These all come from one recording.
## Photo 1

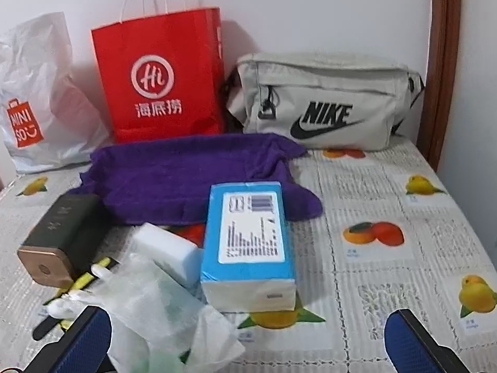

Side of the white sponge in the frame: left.
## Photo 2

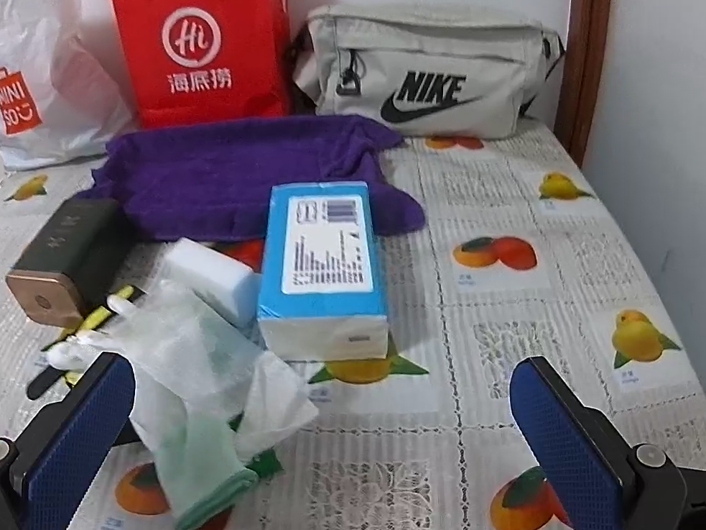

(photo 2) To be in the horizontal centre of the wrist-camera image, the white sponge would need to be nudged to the right.
